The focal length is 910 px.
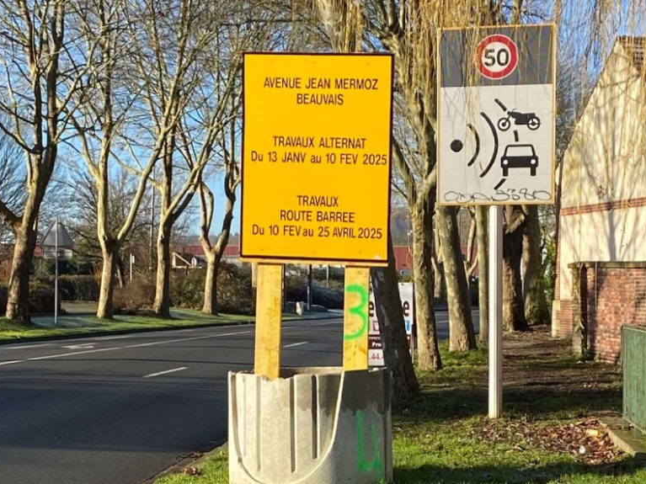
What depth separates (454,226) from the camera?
17133mm

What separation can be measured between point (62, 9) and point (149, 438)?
64.9 ft

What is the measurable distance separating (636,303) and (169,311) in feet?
98.3

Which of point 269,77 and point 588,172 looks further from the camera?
point 588,172

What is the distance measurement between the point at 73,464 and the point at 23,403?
3.80 meters

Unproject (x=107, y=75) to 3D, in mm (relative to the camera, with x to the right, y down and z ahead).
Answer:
(-6729, -5207, 28511)

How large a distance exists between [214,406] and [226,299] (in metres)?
36.2

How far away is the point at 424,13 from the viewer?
7.10 m

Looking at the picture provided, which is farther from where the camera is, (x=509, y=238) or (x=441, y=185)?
(x=509, y=238)

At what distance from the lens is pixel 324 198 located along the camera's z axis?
628cm

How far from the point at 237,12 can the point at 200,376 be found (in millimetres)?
6119

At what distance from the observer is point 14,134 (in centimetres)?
2861

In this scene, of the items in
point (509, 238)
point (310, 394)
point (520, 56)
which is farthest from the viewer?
point (509, 238)

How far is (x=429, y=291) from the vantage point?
615 inches

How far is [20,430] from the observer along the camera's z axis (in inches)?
392

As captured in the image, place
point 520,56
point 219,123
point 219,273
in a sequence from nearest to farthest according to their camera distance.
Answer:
point 520,56 → point 219,123 → point 219,273

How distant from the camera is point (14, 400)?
12124 millimetres

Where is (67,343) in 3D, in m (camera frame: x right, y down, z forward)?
(-6.73, 2.67, 24.10)

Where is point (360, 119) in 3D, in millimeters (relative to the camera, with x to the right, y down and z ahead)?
(257, -850, 6273)

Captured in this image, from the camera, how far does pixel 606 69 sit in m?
6.14

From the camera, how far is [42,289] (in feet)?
118

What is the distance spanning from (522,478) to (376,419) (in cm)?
118

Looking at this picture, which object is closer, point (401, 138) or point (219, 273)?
point (401, 138)
